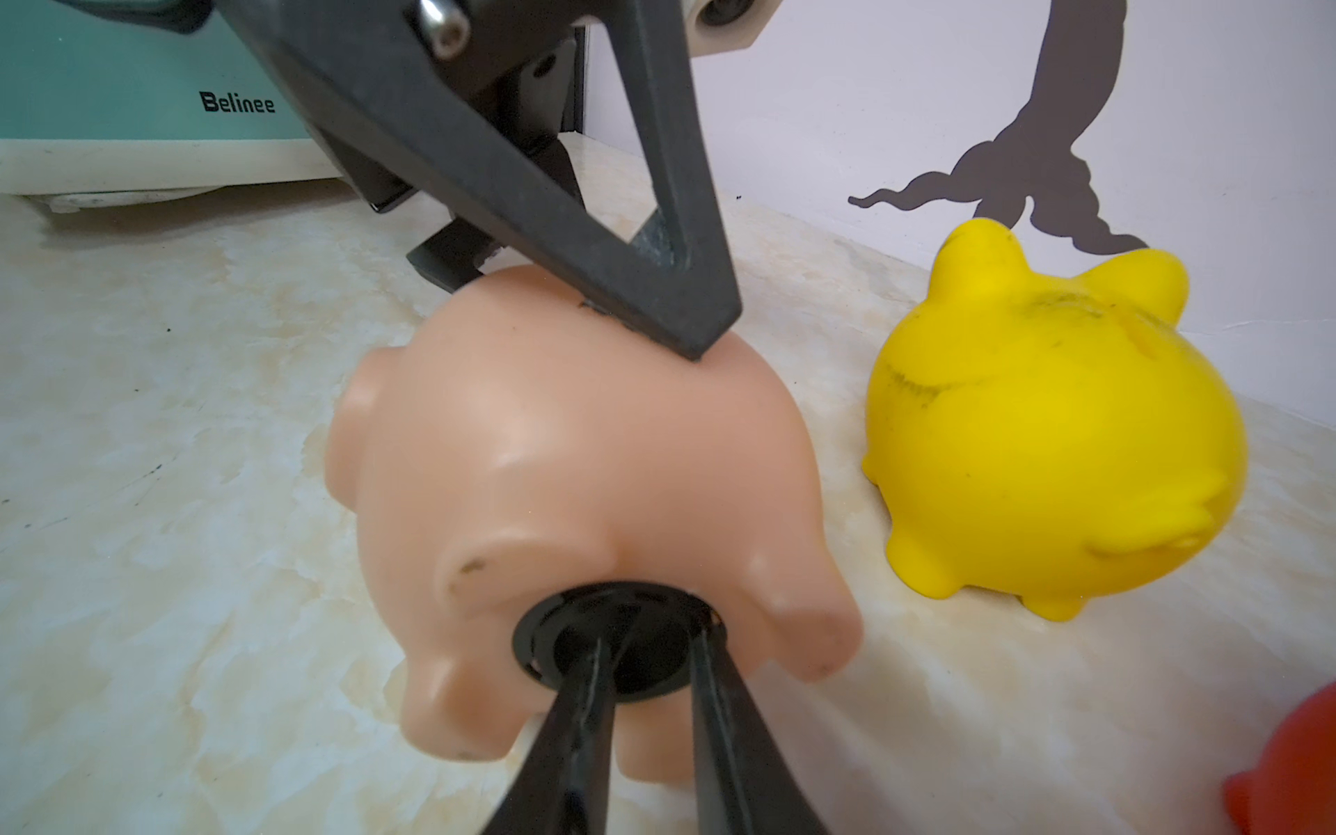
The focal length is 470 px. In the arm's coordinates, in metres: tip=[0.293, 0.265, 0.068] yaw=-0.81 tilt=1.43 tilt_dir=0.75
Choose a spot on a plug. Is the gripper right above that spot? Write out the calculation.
Plug: pixel (534, 635)
Where the gripper would land: (654, 669)
Gap right in the image ≈ -0.023 m
Gap up in the image ≈ -0.003 m
Image right, in the arm's axes = (cos(yaw), sin(yaw)) = (cos(-0.81), sin(-0.81)) = (0.689, -0.724)
Image up, in the arm's axes = (-sin(yaw), cos(yaw)) = (0.724, 0.689)
Move = gap right · image right + gap up · image up = -0.023 · (0.689, -0.724) + (-0.003) · (0.724, 0.689) = (-0.018, 0.015) m
Goal = tip + move = (0.293, 0.265) + (-0.018, 0.015) = (0.275, 0.280) m
Length of the move = √((-0.018)² + 0.015²) = 0.023 m
Lined up (within 0.02 m)? 0.023 ≥ 0.02, so no
